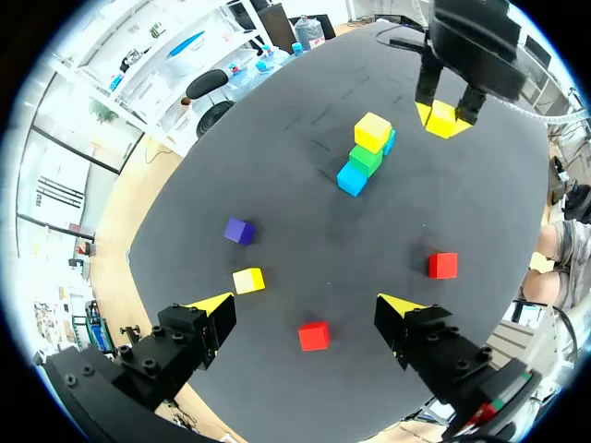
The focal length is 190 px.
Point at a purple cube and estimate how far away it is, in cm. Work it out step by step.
Position in the image: (238, 231)
Endpoints: (236, 243), (244, 220)
Size in the image = sqrt((244 - 236)^2 + (243 - 220)^2) = 24 px
Real size ≈ 3.4 cm
Distance from the camera = focal length * real size / size in the image = 190 * 3.4 / 24 = 26.9 cm
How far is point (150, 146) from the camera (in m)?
1.849
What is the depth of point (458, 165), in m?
0.225
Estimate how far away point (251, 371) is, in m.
0.243
